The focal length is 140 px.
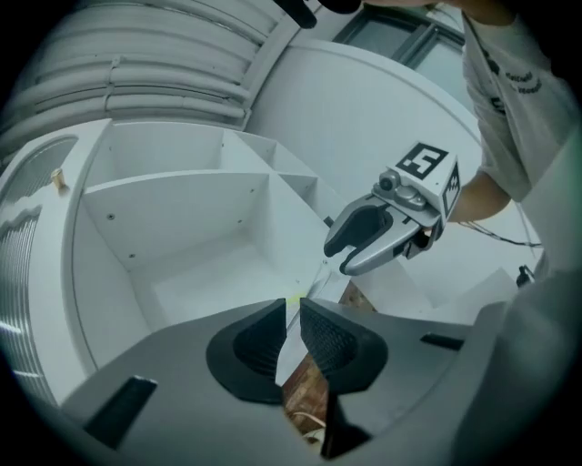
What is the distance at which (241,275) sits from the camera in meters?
0.384

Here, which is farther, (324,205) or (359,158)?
(359,158)

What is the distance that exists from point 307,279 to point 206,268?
0.288 m

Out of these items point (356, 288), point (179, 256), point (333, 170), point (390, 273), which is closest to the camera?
point (179, 256)

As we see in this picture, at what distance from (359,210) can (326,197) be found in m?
0.404

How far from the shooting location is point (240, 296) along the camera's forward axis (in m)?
0.344

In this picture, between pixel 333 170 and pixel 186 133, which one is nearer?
pixel 186 133

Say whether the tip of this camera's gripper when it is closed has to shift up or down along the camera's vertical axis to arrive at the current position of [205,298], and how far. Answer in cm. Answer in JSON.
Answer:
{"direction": "down", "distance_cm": 11.6}

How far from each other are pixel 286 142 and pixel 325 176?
0.432 m

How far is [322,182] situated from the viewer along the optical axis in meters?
0.560

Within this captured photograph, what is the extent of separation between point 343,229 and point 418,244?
0.325 ft

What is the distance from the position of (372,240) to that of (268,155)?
27.22 inches

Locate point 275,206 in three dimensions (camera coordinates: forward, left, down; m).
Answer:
(0.372, 0.044, -0.071)

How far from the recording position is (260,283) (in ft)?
1.305

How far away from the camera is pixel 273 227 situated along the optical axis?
0.402 m

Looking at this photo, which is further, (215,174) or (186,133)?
(186,133)

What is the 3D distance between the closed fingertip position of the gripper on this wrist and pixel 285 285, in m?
0.345

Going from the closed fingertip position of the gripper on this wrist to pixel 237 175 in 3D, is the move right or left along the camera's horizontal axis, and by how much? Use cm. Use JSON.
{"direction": "left", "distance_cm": 12.8}

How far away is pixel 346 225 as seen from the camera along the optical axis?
181mm

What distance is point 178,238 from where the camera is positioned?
285 millimetres

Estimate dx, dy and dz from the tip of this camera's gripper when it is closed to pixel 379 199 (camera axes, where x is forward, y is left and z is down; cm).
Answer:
(6.4, -11.7, -9.9)

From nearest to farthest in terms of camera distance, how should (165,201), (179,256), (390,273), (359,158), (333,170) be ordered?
(165,201)
(179,256)
(390,273)
(359,158)
(333,170)

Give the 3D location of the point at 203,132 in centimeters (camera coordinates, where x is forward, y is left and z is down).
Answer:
(37.2, 31.3, -35.2)

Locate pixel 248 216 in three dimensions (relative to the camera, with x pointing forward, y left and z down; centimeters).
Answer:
(44.2, 14.3, -5.2)

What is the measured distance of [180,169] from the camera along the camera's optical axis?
0.412 m

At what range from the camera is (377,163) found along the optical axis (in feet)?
2.158

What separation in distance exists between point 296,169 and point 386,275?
0.627 m
